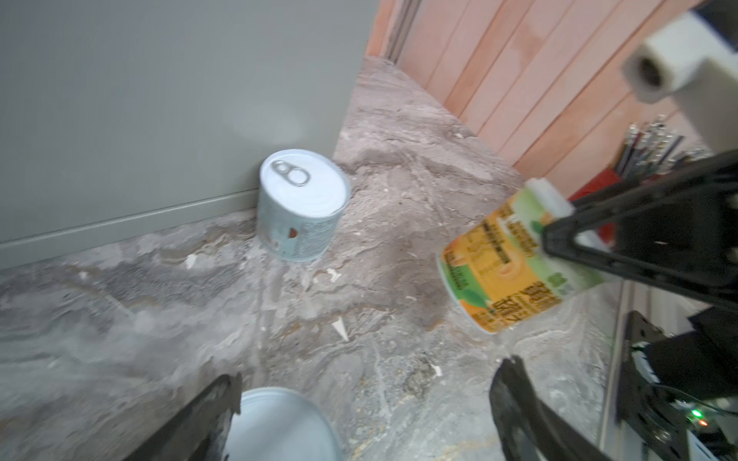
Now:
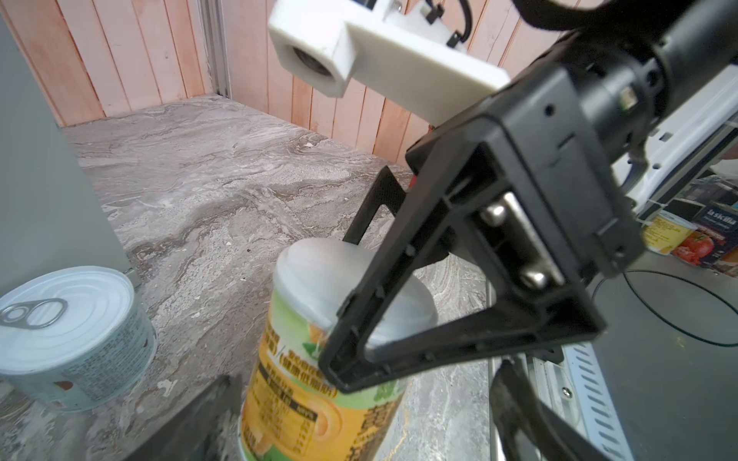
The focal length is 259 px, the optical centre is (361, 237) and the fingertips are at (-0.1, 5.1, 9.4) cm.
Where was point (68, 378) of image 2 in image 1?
[299, 230]
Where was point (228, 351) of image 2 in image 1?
[377, 274]
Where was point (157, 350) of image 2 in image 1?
[330, 244]
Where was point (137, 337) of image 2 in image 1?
[335, 226]
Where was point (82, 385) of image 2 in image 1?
[299, 240]
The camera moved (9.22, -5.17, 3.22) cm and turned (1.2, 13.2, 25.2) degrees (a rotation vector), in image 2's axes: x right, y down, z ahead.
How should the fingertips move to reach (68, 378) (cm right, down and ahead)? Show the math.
In image 1: (299, 230)
Lens distortion: small
With the camera's turn undone = (299, 230) rotated by (-1.2, -13.2, -25.2) degrees = (237, 278)
Disparity in x = 237 - 68 = 169 px
Pixels from centre = 237 - 361 = -124 px
Depth = (focal length × move right - pixels from centre × move ahead) / disparity = (259 × 9.22 - (-124) × 3.22) / 169 = (2387.98 - (-399.28)) / 169 = 2787.26 / 169 = 16.5 cm
Right of the camera ≈ -18.8 cm
Down from the camera ≈ 8.5 cm
Offset = (right, down, depth) - fingertips = (-18.8, 8.5, 16.5) - (-0.1, 5.1, 9.4) = (-18.7, 3.4, 7.1) cm
Between the fingers? no
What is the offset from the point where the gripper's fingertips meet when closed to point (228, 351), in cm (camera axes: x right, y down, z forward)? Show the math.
In image 1: (377, 274)
Lens distortion: small
With the camera's turn undone = (377, 274) rotated by (-1.2, -13.2, -25.2) degrees = (334, 282)
Disparity in x = 334 - 228 = 106 px
Pixels from centre = 334 - 361 = -27 px
Depth = (focal length × move right - pixels from centre × move ahead) / disparity = (259 × 9.22 - (-27) × 3.22) / 106 = (2387.98 - (-86.94)) / 106 = 2474.92 / 106 = 23.3 cm
Right of the camera ≈ -12.0 cm
Down from the camera ≈ 9.6 cm
Offset = (right, down, depth) - fingertips = (-12.0, 9.6, 23.3) - (-0.1, 5.1, 9.4) = (-11.9, 4.5, 13.9) cm
Between the fingers? no
